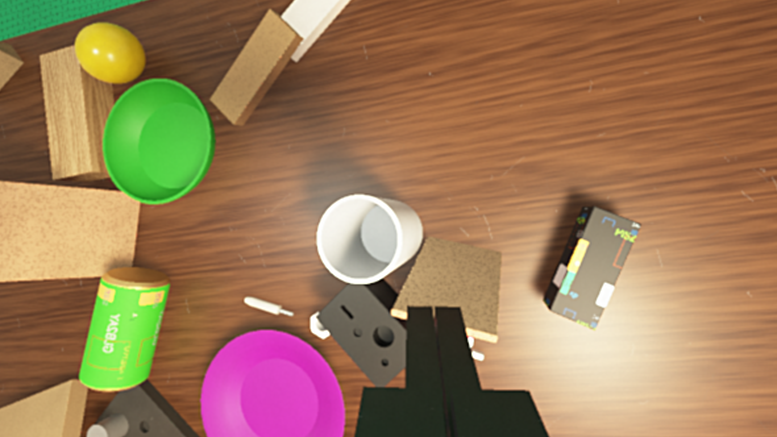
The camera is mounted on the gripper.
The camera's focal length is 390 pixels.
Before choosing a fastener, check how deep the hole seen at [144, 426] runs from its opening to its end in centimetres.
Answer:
0.5
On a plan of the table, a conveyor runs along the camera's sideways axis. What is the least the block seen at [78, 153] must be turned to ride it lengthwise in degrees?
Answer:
81
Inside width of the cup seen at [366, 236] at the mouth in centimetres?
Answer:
6.5
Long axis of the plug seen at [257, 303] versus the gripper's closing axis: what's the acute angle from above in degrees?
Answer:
13
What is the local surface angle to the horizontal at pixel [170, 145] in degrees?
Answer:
0
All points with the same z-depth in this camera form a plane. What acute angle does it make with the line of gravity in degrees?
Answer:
76
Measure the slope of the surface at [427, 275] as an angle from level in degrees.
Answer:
69
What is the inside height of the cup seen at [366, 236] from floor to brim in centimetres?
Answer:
10.9
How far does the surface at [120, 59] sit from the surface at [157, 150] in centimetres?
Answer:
10.6
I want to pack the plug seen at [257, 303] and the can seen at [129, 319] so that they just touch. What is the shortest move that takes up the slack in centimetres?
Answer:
9.2
